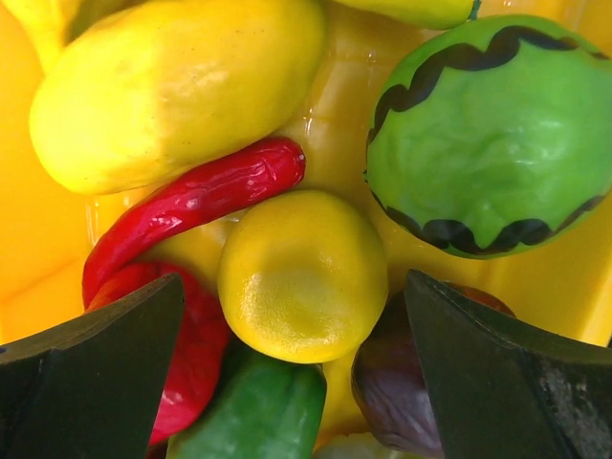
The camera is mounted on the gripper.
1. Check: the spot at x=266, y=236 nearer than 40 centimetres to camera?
yes
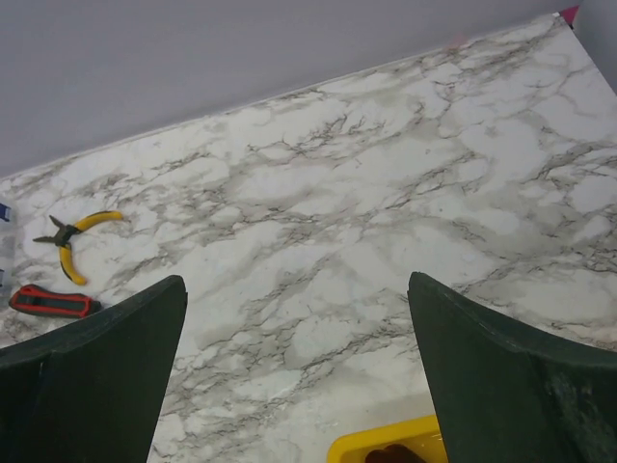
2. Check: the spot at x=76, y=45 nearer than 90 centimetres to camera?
yes
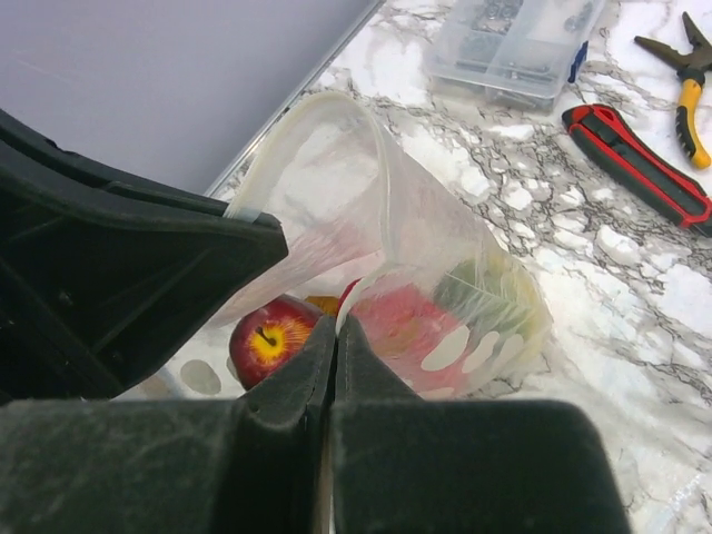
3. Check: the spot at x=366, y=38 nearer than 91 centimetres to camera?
yes
